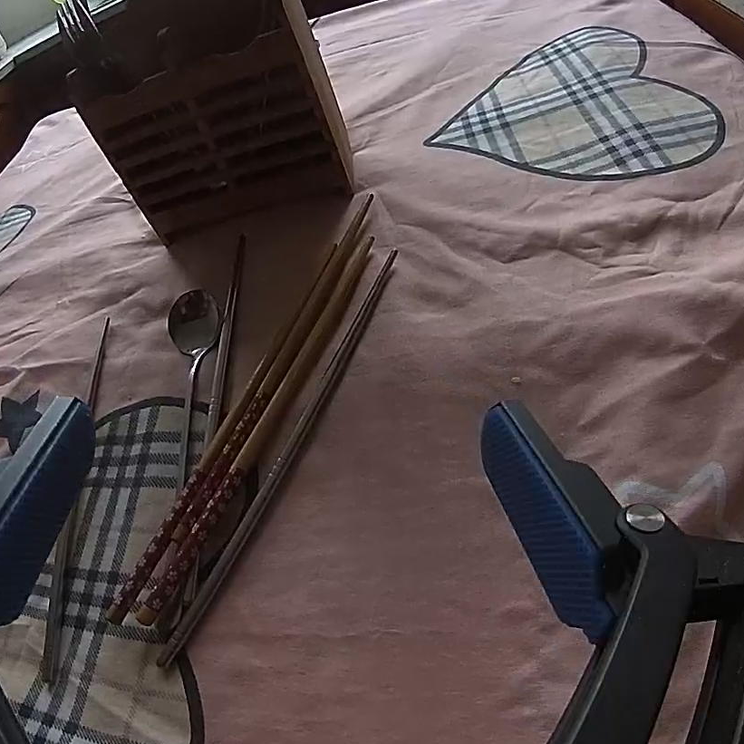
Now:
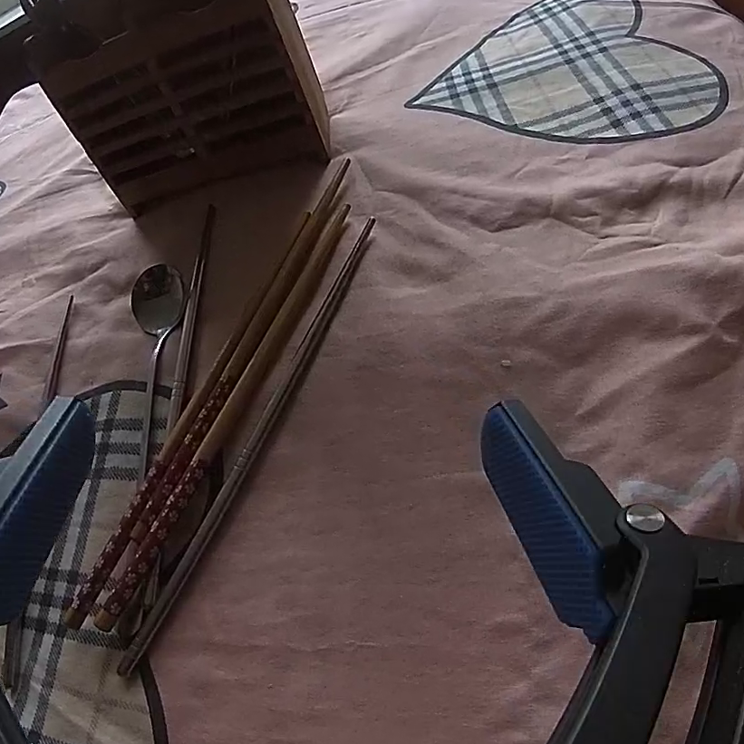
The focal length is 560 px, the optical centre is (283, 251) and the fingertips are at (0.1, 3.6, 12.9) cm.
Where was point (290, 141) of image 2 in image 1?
[316, 177]
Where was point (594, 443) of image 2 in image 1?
[593, 450]
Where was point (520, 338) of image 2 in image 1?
[529, 358]
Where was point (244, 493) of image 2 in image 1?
[277, 498]
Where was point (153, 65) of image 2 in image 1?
[191, 104]
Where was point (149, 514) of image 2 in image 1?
[190, 517]
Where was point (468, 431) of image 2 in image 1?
[482, 441]
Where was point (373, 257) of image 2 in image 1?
[395, 285]
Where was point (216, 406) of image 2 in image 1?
[252, 420]
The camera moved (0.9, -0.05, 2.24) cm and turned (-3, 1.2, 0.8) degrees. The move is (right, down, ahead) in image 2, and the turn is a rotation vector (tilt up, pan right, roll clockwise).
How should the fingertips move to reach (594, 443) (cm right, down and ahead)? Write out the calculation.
Match in image 1: (593, 450)
Lens distortion: too large to triangulate
Depth by eye ≈ 14.6 cm
Right of the camera ≈ 9.6 cm
Down from the camera ≈ 5.9 cm
Offset = (right, down, depth) − fingertips = (9.6, 5.9, 14.6) − (0.1, 3.6, 12.9) = (9.5, 2.3, 1.7) cm
Between the fingers? no
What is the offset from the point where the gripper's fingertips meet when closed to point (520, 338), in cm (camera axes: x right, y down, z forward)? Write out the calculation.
Match in image 1: (529, 358)
Lens distortion: too large to triangulate
Depth by eye ≈ 18.6 cm
Right of the camera ≈ 8.5 cm
Down from the camera ≈ 3.1 cm
Offset = (right, down, depth) − fingertips = (8.5, 3.1, 18.6) − (0.1, 3.6, 12.9) = (8.4, -0.5, 5.7) cm
Between the fingers? no
